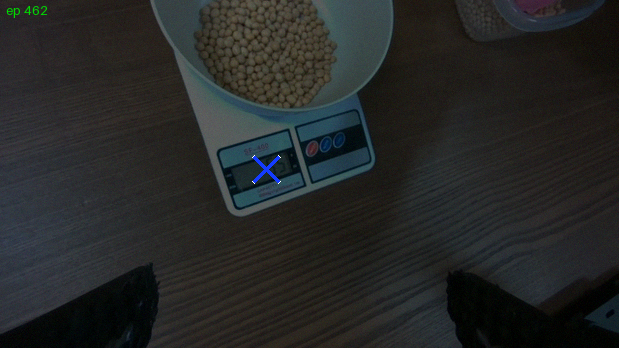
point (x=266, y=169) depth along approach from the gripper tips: 184mm
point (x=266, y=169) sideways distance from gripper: left: 39mm
